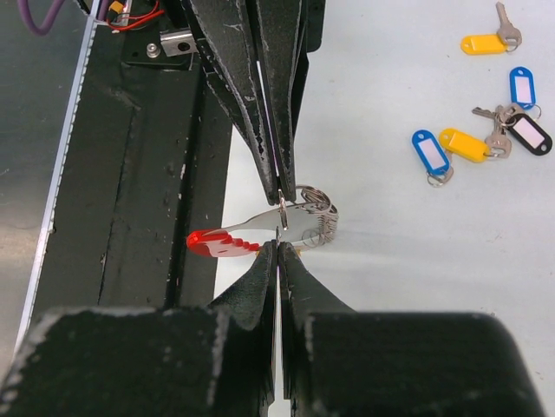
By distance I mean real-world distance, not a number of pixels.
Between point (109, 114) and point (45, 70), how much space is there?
0.09 m

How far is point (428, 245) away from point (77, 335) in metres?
0.32

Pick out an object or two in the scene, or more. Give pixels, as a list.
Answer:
- keyring (284, 215)

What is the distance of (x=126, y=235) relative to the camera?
0.32 meters

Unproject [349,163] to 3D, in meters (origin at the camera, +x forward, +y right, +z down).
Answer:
(0.327, 0.066, -0.045)

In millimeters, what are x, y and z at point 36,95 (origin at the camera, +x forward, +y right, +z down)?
(346, -251, -118)

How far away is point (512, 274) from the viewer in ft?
0.99

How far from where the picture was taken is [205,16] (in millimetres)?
115

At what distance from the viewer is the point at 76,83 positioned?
0.35 m

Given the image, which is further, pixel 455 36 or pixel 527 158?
pixel 455 36

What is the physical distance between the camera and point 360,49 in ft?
1.16

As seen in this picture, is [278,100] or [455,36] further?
[455,36]

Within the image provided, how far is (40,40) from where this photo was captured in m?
0.36

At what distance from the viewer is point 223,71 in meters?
0.12

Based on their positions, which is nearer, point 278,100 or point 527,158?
point 278,100

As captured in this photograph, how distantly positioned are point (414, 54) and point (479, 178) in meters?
0.14

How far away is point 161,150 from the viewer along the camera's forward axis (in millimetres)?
332

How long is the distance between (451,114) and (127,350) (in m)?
0.37
